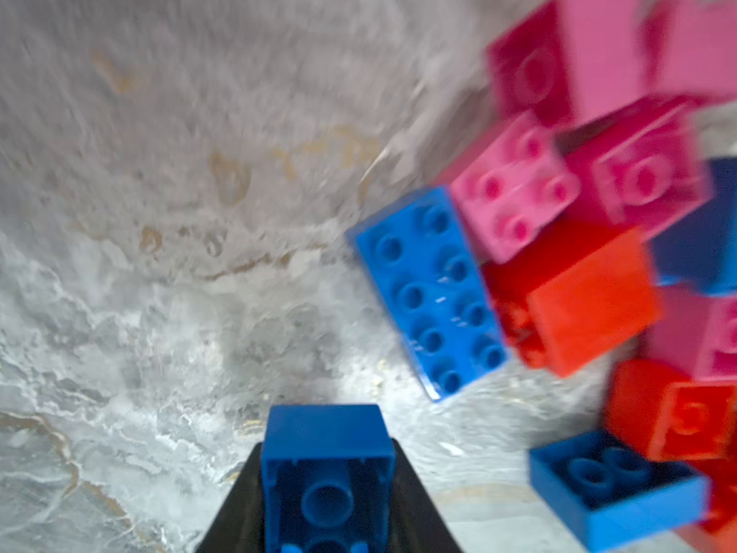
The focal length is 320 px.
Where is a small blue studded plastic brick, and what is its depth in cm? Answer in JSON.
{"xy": [411, 243], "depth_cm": 9.9}
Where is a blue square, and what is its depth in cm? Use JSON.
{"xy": [329, 457], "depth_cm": 7.3}
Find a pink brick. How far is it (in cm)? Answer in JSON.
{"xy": [511, 182], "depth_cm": 9.9}
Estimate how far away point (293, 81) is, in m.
0.10
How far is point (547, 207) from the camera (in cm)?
10.2
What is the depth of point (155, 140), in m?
0.10
